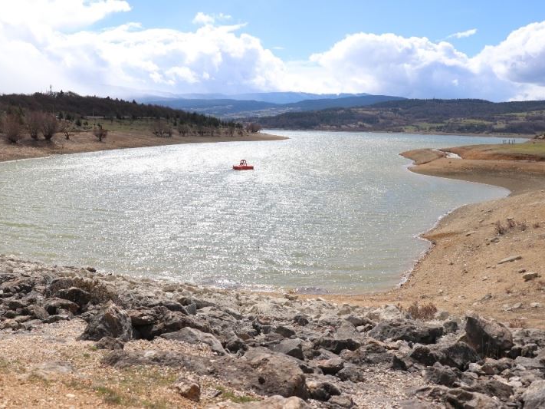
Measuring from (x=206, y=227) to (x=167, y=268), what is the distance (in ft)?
24.4

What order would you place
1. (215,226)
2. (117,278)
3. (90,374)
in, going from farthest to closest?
(215,226)
(117,278)
(90,374)

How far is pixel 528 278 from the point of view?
16.3 m

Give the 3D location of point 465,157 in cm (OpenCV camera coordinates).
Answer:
(2795, -676, 7296)

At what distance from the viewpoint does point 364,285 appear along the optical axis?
1972 centimetres

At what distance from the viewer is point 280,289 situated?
18789 mm

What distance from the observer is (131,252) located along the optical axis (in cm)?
2299

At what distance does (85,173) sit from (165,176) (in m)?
8.89

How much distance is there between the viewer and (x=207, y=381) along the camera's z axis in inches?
304

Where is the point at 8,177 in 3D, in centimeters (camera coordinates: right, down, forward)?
(-2633, -268, 4958)

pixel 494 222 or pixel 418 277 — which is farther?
pixel 494 222

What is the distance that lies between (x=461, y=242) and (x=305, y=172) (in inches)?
1408

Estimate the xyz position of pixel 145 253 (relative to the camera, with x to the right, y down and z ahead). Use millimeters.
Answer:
(-5818, 2243, 22799)

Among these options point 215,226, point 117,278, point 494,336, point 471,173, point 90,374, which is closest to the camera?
point 90,374

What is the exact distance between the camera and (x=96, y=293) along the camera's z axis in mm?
12586

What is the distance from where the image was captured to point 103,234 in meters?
26.1

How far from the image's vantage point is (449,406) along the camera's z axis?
7.46 m

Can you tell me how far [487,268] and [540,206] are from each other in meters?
10.5

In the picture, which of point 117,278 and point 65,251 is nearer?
point 117,278

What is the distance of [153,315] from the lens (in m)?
10.4

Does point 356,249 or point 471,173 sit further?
point 471,173

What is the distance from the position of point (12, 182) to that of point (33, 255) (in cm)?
2773

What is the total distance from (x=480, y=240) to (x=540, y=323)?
11689 mm
